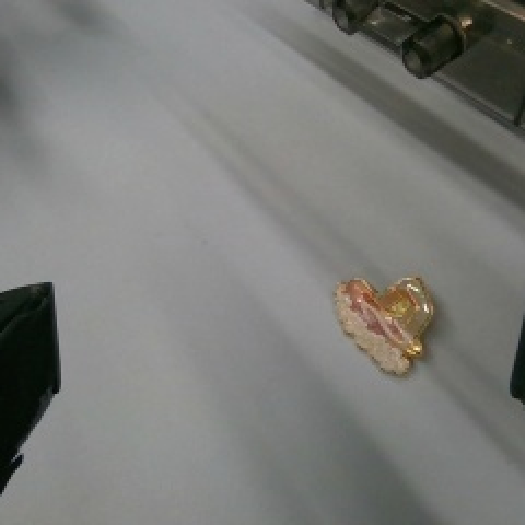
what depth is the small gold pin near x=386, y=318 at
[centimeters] 16.3
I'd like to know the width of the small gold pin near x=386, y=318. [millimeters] 28
